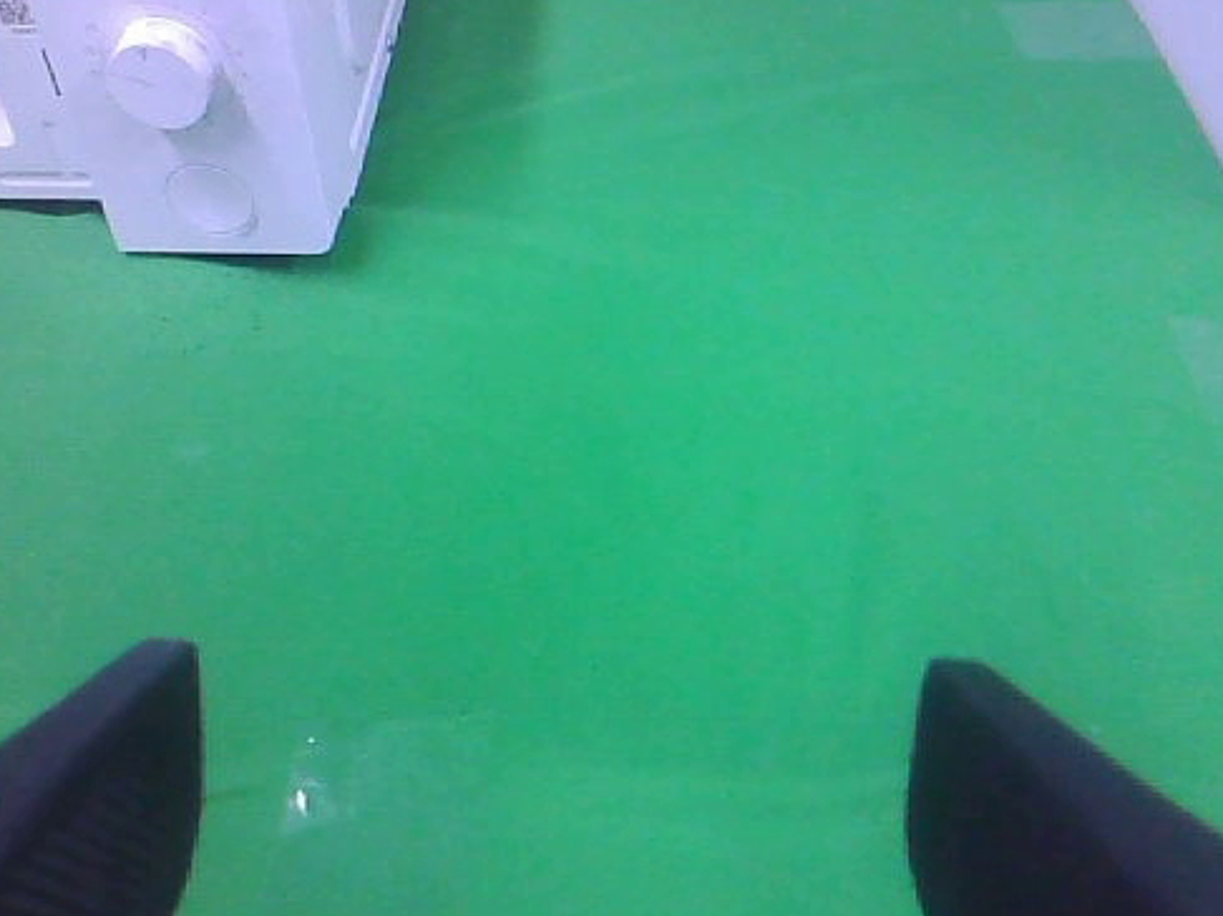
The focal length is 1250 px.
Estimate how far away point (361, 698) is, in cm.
40.9
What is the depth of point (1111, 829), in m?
0.087
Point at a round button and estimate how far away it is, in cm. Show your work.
Pixel: (207, 197)
Endpoints: (169, 200), (252, 200)
Size in the image = 252 - 169 = 83 px
Real size ≈ 3.3 cm
Depth = focal length × real size / size in the image = 1250 × 3.3 / 83 = 49.7 cm
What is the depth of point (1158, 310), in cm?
52.5
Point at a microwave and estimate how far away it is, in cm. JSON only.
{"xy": [152, 33], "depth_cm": 44.4}
